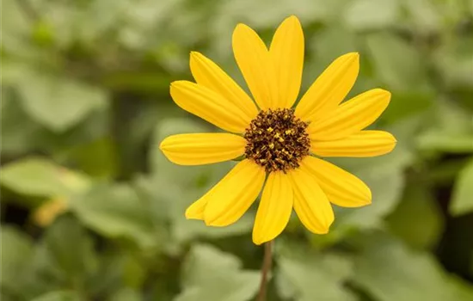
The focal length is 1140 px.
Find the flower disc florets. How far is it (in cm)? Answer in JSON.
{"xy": [277, 140], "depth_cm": 33.9}
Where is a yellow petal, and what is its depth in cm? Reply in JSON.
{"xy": [287, 60], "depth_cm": 32.4}
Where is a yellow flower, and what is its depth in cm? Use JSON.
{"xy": [277, 134], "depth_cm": 33.7}
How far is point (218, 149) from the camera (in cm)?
32.4
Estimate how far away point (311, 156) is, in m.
0.332
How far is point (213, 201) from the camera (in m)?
0.317
